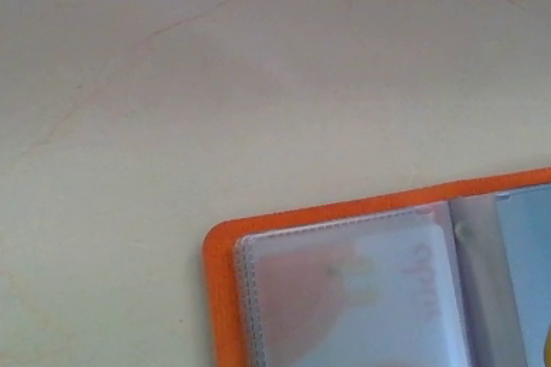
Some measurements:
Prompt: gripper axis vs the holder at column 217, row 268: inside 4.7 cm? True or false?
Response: true

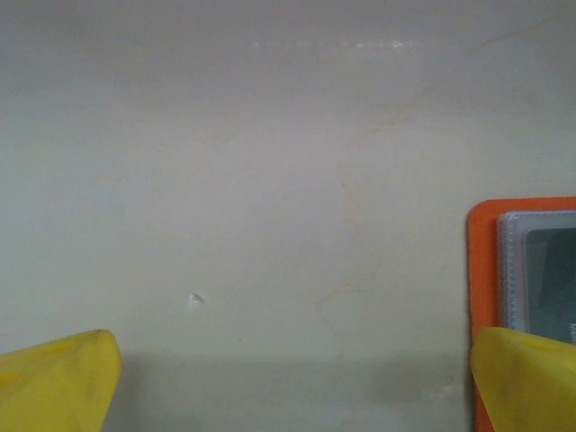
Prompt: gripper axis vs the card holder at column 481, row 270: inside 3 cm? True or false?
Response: false

